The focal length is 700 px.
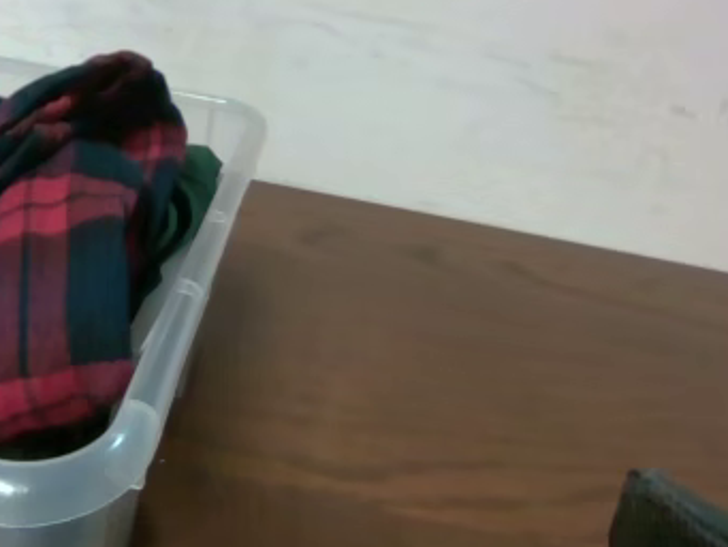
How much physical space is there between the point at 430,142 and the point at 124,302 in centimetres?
44.2

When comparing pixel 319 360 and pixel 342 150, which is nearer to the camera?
pixel 319 360

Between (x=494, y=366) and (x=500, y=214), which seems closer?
(x=494, y=366)

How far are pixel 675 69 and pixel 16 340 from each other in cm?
55.2

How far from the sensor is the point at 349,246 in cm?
54.5

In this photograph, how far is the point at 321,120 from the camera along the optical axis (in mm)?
594

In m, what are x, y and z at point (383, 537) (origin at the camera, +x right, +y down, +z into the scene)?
(0.008, 0.117, 0.312)

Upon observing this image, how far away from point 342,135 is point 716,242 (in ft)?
1.124

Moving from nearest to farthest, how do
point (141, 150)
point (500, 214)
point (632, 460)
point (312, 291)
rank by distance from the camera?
point (141, 150)
point (632, 460)
point (312, 291)
point (500, 214)

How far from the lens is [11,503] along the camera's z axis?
14.4cm

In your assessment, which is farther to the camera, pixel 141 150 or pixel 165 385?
pixel 141 150

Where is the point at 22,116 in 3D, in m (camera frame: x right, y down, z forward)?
(-0.126, -0.058, 0.241)

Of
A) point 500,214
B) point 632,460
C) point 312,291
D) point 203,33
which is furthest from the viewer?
point 500,214

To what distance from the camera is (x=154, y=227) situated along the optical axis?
9.89 inches

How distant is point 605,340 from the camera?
1.673 feet

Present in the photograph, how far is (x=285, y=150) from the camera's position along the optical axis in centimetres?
60.7

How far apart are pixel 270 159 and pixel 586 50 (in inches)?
10.64

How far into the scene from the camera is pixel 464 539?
0.323m

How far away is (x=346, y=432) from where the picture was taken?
14.33 inches

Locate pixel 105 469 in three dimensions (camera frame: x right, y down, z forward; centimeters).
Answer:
(-6.1, 4.6, 15.6)

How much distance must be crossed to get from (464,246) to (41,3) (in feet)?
1.330

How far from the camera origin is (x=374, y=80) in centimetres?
57.9

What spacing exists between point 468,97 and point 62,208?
1.415ft
